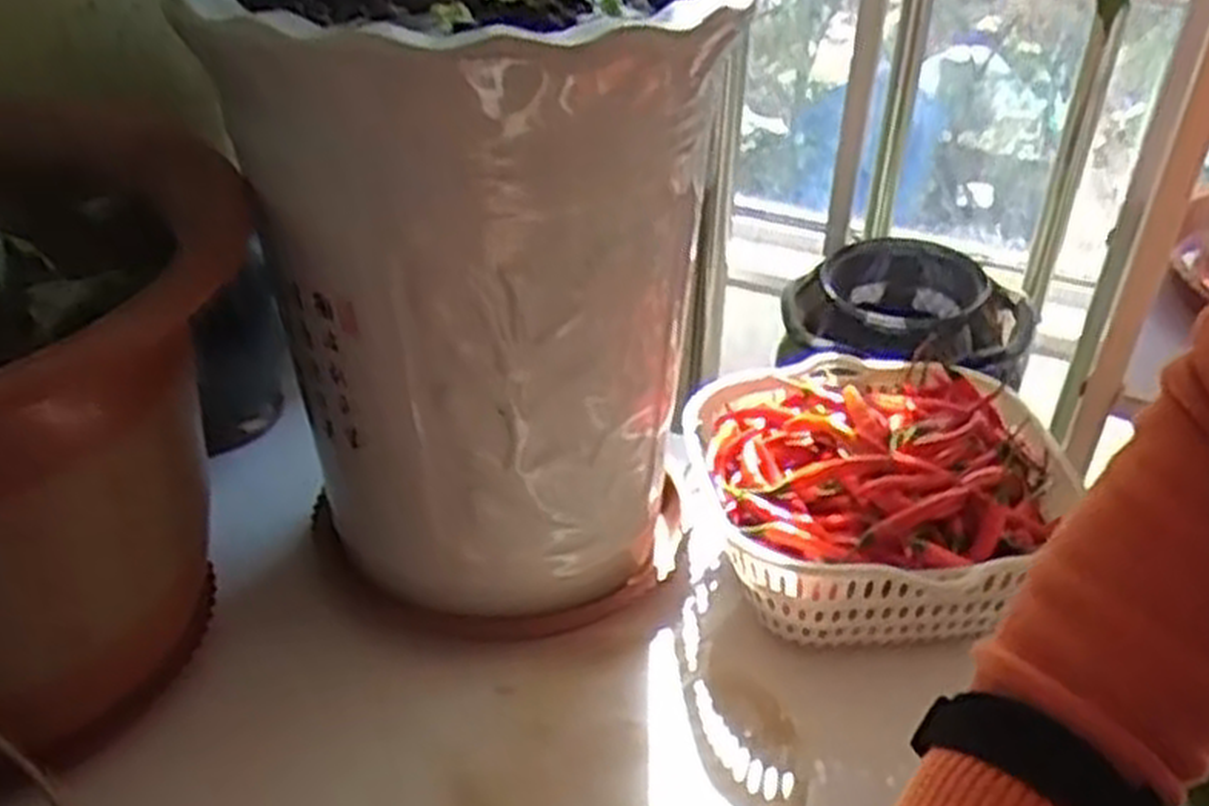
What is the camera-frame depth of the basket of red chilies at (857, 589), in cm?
60.2
